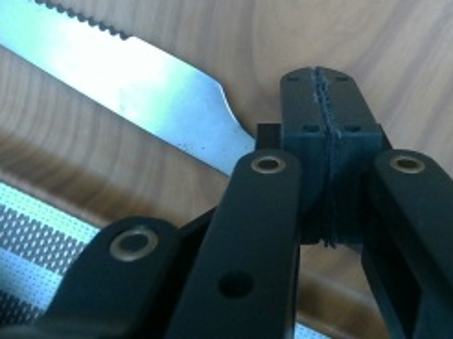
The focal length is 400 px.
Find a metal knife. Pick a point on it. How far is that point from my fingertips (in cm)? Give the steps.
Where the fingertips would meet: at (321, 125), depth ~ 11.2 cm
Metal knife: at (146, 85), depth ~ 10.8 cm
Ahead = object depth - fingertip depth = 10.8 - 11.2 = -0.4 cm
Right of the fingertips ~ -4.8 cm
Down from the fingertips ~ -1.1 cm
Distance = sqrt(ahead**2 + right**2 + down**2) = sqrt((-0.4)**2 + (-4.8)**2 + (-1.1)**2) = 4.9 cm
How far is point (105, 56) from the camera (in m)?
0.108
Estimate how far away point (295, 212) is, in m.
0.062
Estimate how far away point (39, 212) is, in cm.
11.4
